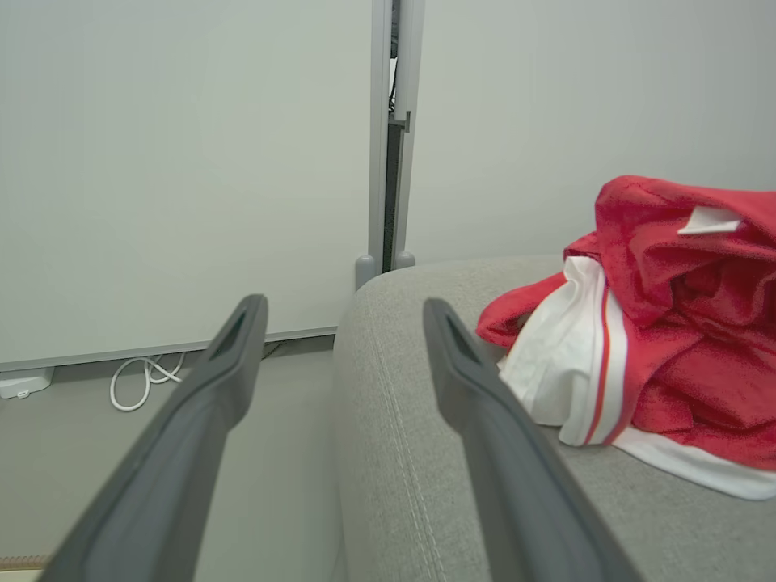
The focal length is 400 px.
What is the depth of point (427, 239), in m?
0.776
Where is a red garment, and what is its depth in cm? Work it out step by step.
Pixel: (723, 293)
Opposite edges: (693, 446), (721, 190)
Size in the image = √((721 − 693)² + (446 − 190)²) = 258 px
True size ≈ 14.7 cm
Distance = focal length × true size / size in the image = 400 × 14.7 / 258 = 22.8 cm
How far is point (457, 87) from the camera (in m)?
0.636
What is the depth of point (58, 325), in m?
0.728
